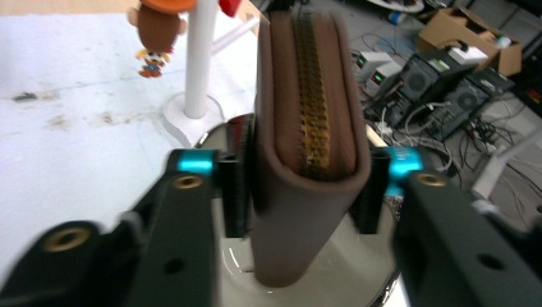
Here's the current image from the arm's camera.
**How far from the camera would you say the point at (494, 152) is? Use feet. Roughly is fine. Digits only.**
5

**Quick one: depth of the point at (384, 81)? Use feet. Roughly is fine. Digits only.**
5

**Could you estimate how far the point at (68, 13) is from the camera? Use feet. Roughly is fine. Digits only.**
1

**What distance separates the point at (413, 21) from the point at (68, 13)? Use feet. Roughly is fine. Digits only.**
9

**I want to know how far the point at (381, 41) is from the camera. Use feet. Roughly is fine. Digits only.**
7

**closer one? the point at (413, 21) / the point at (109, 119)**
point at (109, 119)

